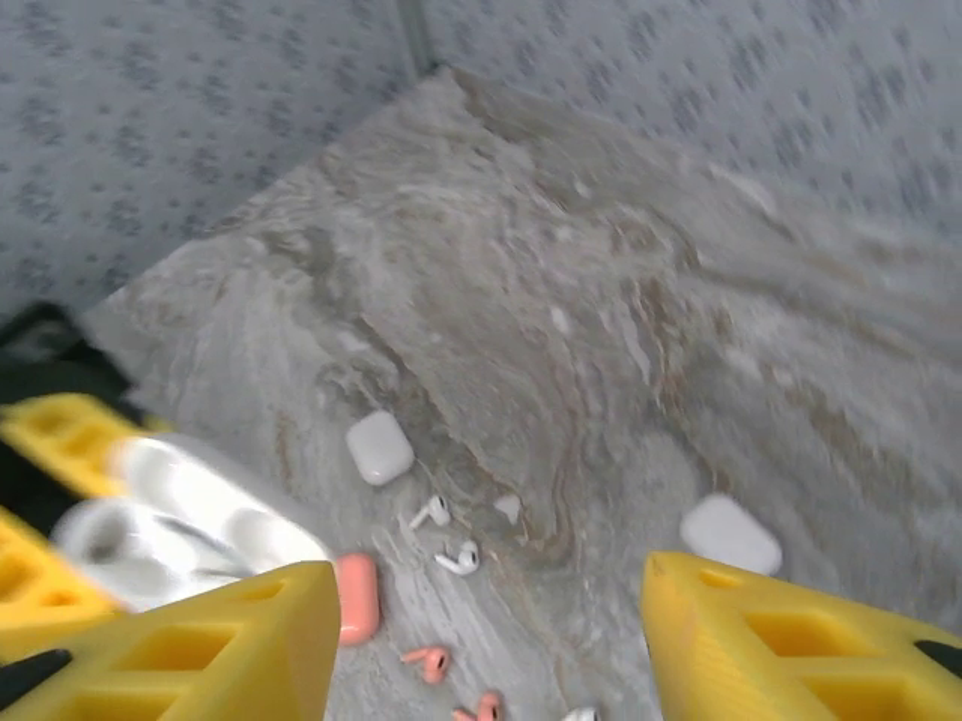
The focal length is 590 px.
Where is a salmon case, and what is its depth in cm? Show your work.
Location: (356, 592)
Edges: (357, 553), (361, 641)
Size in pixels = sqrt((361 - 357)^2 + (641 - 553)^2) = 88 px
True size: about 5.7 cm
Depth = focal length * true size / size in pixels = 590 * 5.7 / 88 = 38.2 cm
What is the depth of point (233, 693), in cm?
5.8
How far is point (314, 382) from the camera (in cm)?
53.8
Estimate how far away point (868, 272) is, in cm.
49.7
